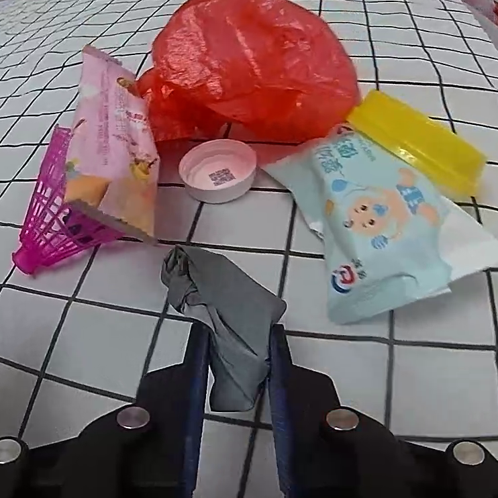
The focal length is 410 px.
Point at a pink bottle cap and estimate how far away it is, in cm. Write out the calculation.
Pixel: (218, 172)
Opposite edges: (179, 176), (256, 167)
Span in the image = sqrt((256 - 179)**2 + (176 - 167)**2) = 78 px
Real span ~ 4.0 cm
Distance = focal length * real span / span in the image = 410 * 4.0 / 78 = 21.0 cm
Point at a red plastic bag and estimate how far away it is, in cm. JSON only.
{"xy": [254, 63], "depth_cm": 16.6}
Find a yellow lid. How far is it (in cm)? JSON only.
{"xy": [418, 140], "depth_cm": 15.6}
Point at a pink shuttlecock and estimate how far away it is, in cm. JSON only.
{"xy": [59, 217], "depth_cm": 18.3}
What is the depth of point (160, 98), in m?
0.207
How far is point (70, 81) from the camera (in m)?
0.327
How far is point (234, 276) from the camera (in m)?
0.134
